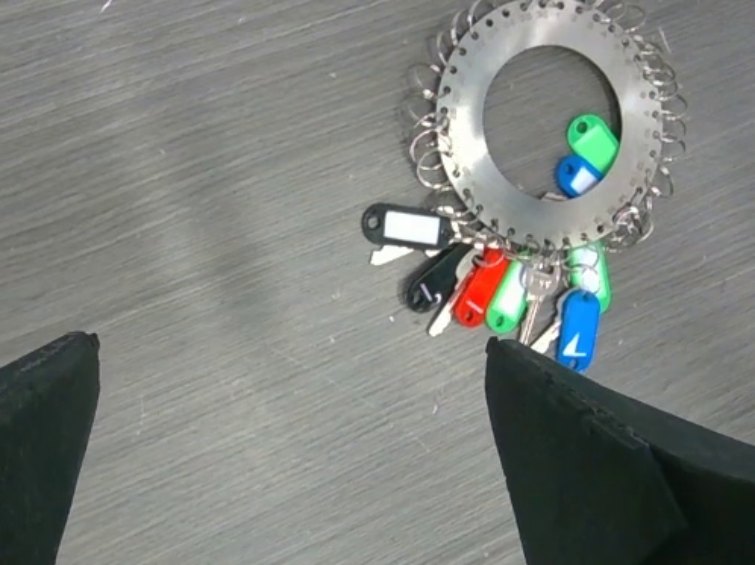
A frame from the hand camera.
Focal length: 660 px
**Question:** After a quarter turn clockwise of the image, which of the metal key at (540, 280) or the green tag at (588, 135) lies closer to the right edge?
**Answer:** the green tag

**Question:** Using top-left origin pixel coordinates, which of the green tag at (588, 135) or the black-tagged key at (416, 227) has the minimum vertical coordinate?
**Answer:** the green tag

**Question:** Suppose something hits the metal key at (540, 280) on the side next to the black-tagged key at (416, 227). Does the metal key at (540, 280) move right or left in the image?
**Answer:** right

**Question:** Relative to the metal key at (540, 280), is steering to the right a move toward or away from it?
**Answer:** toward

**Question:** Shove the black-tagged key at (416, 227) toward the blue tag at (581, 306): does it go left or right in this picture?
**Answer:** right

